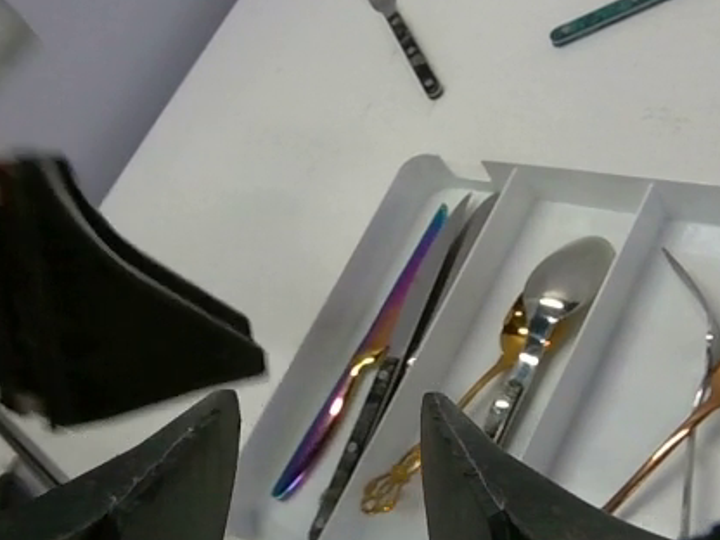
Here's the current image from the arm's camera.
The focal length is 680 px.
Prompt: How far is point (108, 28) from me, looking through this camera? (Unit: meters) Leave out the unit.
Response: 0.763

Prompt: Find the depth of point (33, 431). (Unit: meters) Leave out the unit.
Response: 0.597

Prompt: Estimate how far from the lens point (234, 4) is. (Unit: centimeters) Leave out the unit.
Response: 80.9

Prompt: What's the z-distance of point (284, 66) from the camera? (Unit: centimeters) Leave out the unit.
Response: 67.2

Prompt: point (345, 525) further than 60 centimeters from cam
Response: nope

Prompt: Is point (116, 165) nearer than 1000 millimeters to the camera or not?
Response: yep

